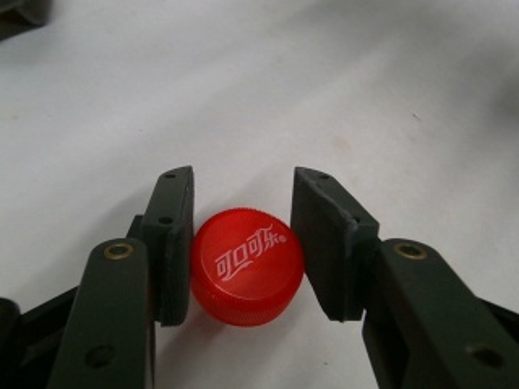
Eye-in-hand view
Q1. For my lab report, what is the width of the red bottle cap?
(A) 0.6 inches
(B) 0.3 inches
(C) 1.1 inches
A1. (C)

Q2. Could you estimate how far the red bottle cap is from the camera?
(A) 5.1 inches
(B) 7.5 inches
(C) 3.4 inches
A2. (C)

